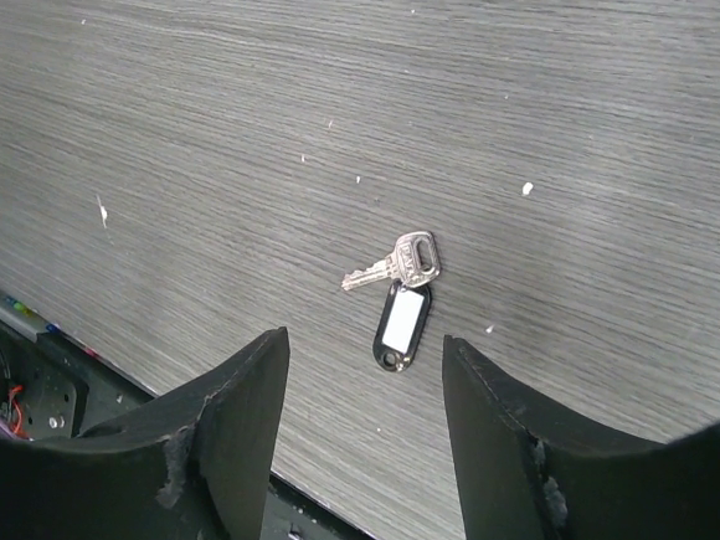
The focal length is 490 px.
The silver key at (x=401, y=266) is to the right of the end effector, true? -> yes
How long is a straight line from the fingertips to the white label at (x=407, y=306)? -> About 3 inches straight-line.
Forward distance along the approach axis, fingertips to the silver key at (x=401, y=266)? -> The silver key at (x=401, y=266) is 3 inches ahead.
